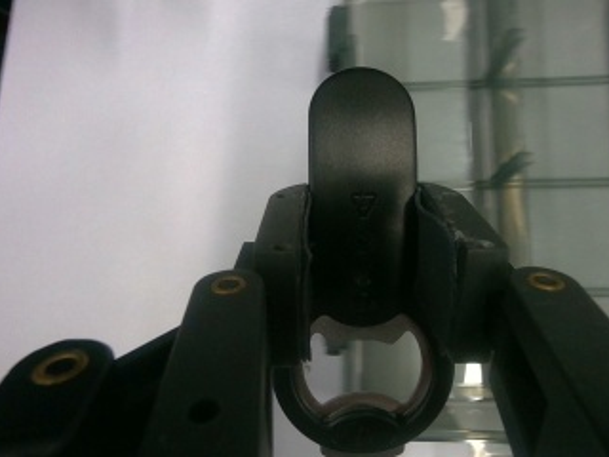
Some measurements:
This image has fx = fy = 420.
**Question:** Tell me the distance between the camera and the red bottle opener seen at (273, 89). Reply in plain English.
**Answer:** I can't spot any red bottle opener.

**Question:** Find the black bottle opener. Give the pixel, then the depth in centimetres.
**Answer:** (362, 223), 8.9cm

